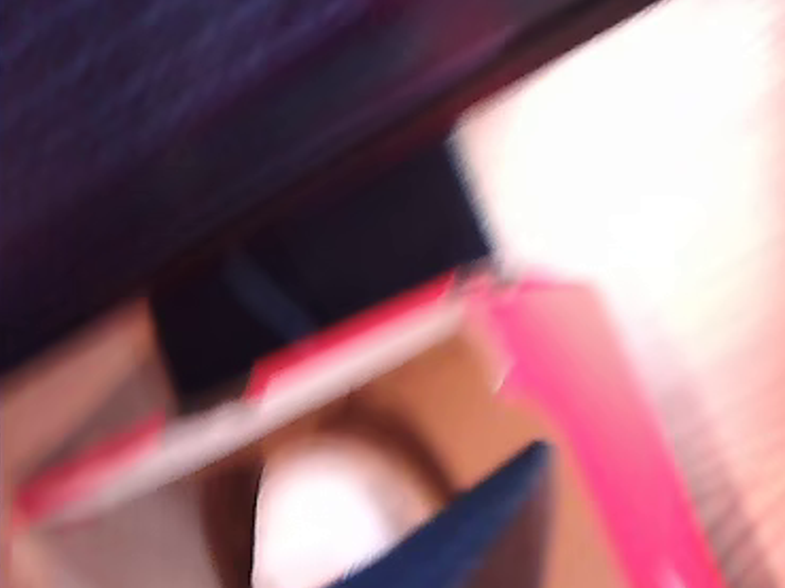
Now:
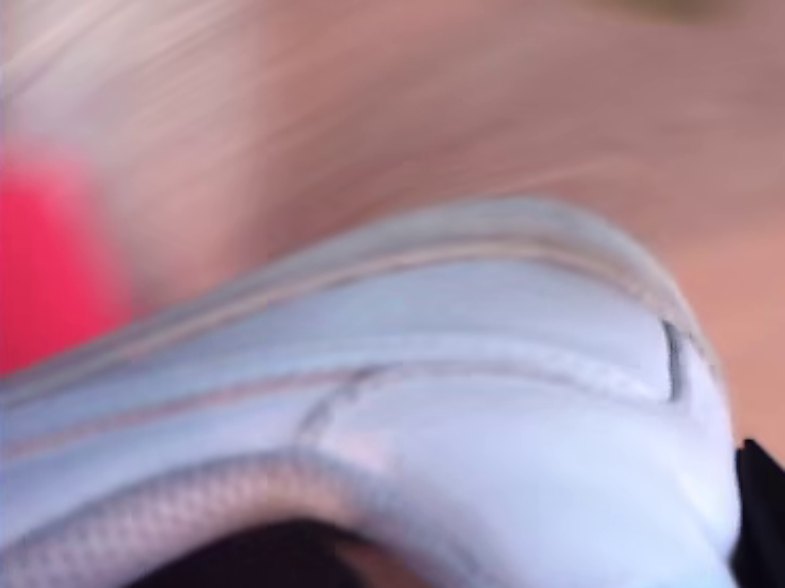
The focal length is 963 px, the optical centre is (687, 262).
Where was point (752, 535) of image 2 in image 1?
on the gripper
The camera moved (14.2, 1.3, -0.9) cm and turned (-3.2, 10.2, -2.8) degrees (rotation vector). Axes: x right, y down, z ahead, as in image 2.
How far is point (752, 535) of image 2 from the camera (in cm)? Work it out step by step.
In image 1: it moves with the camera, so can't triangulate
Depth ≈ 10.6 cm
